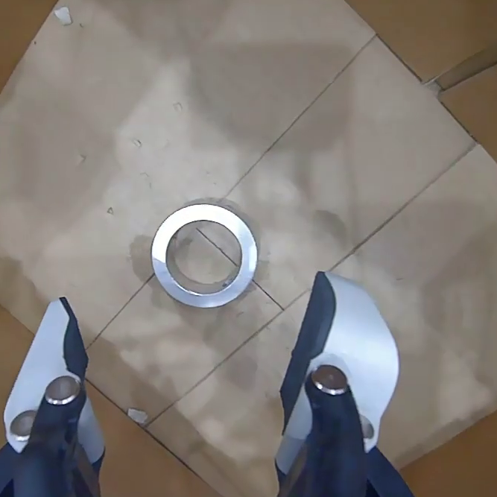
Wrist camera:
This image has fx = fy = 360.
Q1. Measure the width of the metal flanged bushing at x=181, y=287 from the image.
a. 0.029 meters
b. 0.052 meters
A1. b

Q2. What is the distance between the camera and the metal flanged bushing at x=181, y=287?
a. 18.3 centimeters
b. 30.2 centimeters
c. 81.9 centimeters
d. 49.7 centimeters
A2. a

